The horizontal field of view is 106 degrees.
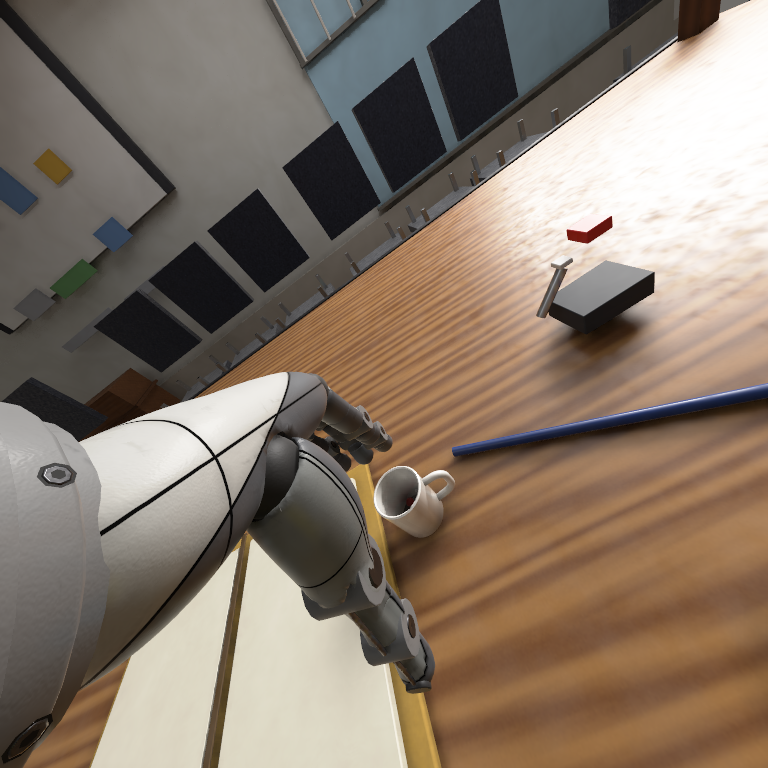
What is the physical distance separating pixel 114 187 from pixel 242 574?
3403mm

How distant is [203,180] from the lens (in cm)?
259.2

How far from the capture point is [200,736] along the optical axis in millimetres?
388

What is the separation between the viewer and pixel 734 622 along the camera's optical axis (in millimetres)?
243

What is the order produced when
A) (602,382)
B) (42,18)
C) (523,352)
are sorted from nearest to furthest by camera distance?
1. (602,382)
2. (523,352)
3. (42,18)

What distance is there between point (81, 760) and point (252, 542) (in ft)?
1.375

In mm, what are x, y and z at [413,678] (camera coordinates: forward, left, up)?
(116, -12, -119)

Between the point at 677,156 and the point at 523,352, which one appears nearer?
the point at 523,352

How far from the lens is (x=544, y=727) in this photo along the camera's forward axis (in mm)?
259

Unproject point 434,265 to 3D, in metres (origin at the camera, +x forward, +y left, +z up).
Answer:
(1.028, -0.181, 0.424)

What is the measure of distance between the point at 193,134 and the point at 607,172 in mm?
3137

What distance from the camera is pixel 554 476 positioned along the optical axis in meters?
0.386

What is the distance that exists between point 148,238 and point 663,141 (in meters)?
3.645

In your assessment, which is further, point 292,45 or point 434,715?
point 292,45

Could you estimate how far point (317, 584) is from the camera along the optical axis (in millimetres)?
87

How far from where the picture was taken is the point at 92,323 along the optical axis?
291.1 centimetres

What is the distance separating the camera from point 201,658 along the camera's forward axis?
1.527 feet

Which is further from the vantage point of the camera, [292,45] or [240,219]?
[292,45]

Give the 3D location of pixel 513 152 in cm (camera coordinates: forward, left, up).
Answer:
(214.3, -96.7, 172.8)

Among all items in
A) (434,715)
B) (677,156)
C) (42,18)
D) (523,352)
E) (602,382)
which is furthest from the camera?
(42,18)

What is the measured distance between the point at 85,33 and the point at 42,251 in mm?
1670

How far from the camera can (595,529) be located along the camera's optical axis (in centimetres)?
32.9

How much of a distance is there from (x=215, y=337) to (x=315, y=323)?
266.9cm
